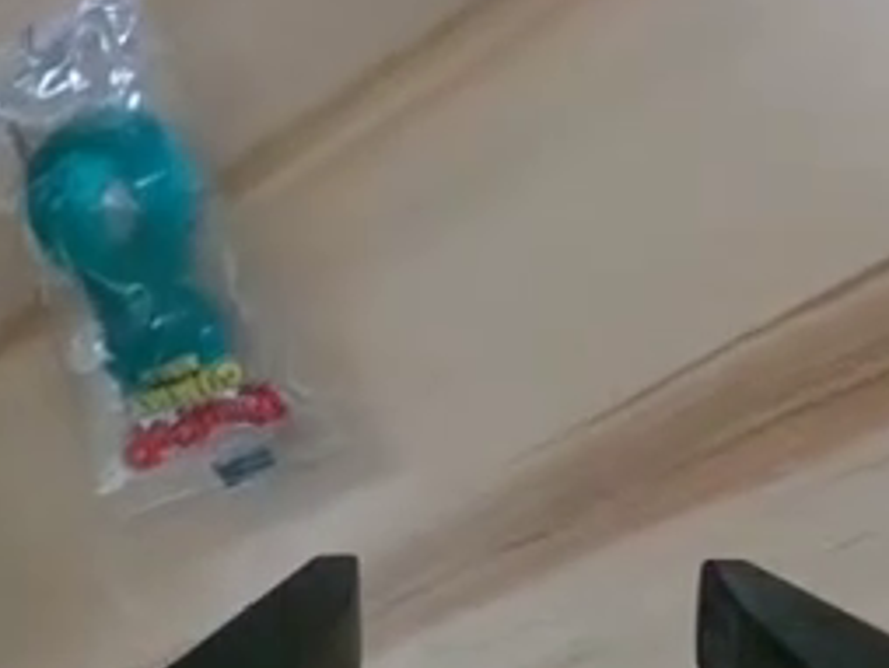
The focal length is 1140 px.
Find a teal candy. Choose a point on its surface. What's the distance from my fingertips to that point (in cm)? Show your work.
Where the fingertips would meet: pixel (535, 607), depth ~ 11.0 cm
Teal candy: pixel (120, 243), depth ~ 16.2 cm
Ahead = object depth - fingertip depth = 16.2 - 11.0 = 5.2 cm
Right of the fingertips ~ -5.4 cm
Down from the fingertips ~ -4.3 cm
Straight-line distance = sqrt(ahead**2 + right**2 + down**2) = sqrt(5.2**2 + (-5.4)**2 + (-4.3)**2) = 8.6 cm
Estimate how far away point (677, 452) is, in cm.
15.3
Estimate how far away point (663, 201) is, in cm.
14.6
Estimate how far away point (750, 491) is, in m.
0.15
